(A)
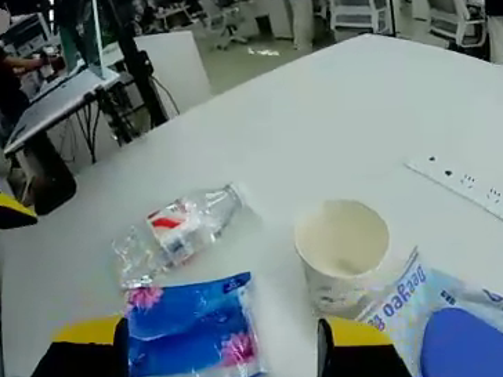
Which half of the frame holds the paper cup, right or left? right
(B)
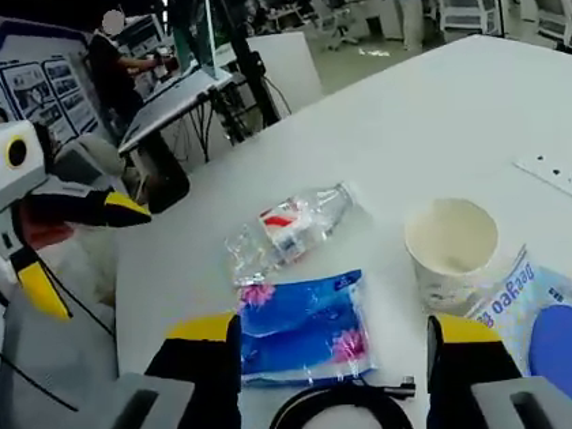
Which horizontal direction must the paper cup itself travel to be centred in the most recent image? left
